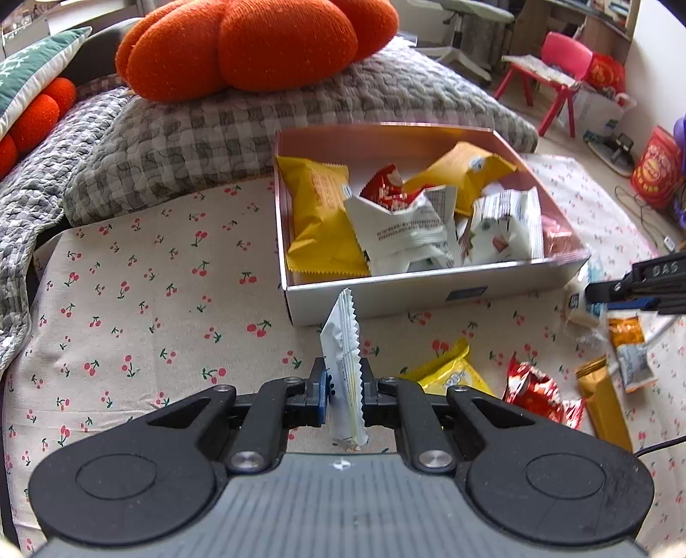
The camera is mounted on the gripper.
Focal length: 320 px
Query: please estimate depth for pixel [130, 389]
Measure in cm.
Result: Maybe 19.1 centimeters.
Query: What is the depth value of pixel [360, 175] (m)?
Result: About 0.312 meters.
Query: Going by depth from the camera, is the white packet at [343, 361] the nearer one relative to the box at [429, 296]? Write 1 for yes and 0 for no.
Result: 1
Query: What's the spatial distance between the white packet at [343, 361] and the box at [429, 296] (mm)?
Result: My estimate is 114 millimeters.
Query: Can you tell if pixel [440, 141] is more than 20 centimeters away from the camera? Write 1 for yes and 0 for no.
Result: 1
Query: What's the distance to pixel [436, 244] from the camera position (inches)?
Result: About 8.3 inches.
